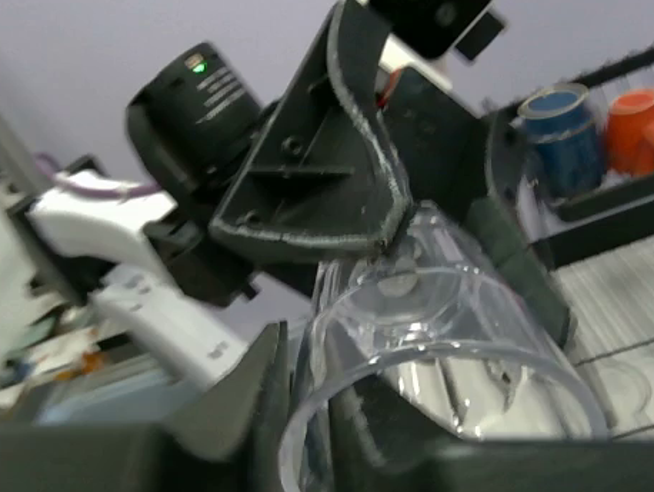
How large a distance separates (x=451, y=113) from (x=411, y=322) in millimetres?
145

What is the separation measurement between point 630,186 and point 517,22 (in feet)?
1.004

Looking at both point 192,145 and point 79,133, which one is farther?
point 79,133

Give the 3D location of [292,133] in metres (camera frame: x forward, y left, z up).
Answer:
(0.192, 0.012, 0.038)

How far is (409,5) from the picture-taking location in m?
0.241

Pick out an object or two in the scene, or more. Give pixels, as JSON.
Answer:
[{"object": "glass", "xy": [456, 313]}]

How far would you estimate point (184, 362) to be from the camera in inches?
20.52

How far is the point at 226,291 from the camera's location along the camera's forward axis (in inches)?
12.86

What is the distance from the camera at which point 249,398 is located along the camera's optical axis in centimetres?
9.4

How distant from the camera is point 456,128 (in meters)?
0.235

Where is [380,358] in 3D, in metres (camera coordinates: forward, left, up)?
(0.106, -0.010, -0.021)

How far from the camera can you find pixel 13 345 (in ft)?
8.997

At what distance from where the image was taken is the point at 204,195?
27.3 cm

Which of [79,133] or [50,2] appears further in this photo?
[79,133]

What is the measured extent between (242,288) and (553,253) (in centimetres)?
46.9

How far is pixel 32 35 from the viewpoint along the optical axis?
628mm
